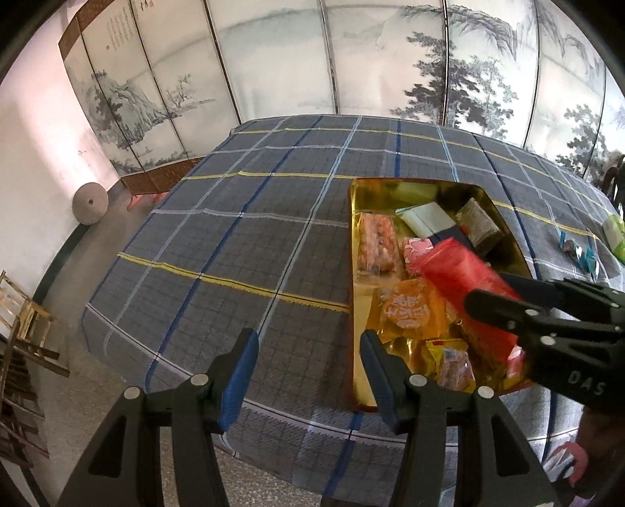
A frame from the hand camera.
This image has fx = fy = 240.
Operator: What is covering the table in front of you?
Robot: The table is covered with a dark grey plaid cloth that has blue, white and yellow lines.
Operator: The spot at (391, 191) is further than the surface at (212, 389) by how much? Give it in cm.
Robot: 20.6 cm
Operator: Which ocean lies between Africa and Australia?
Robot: The Indian Ocean lies between Africa and Australia.
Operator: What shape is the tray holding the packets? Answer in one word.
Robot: Rectangular
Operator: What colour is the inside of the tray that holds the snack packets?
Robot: The inside of the tray is gold.
